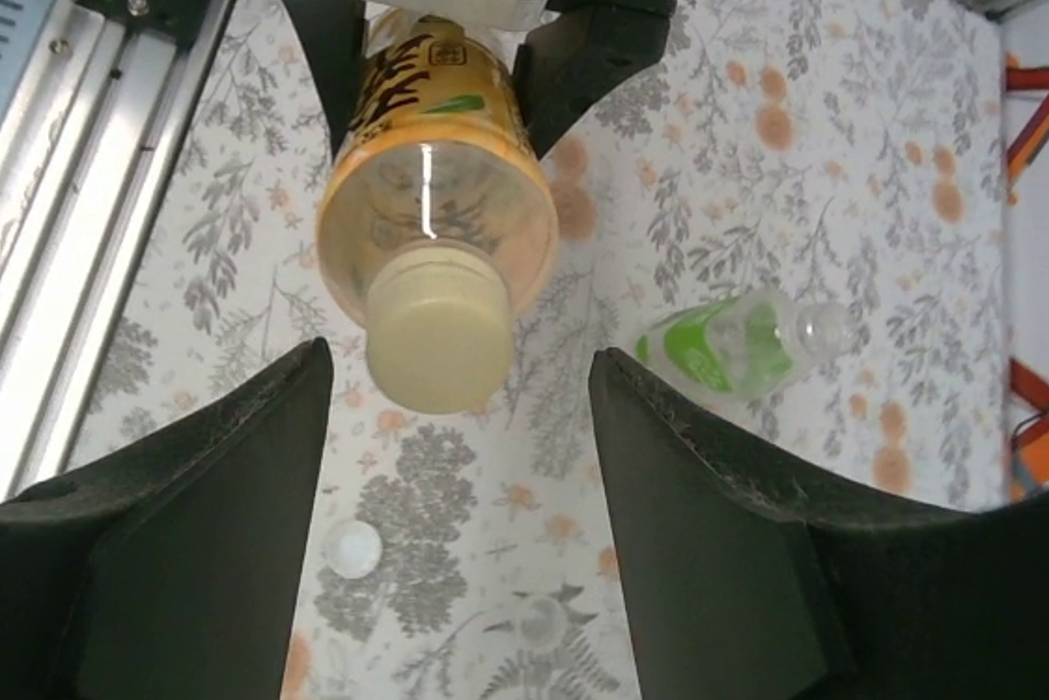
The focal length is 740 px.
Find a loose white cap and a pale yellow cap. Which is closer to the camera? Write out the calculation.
Loose white cap: at (355, 551), depth ~ 41.8 cm
Pale yellow cap: at (439, 342), depth ~ 14.4 cm
Depths: 14.4 < 41.8
Closer to the camera: pale yellow cap
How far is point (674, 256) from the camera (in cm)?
55.0
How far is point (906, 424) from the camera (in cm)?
59.7
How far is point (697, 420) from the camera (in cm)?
10.3
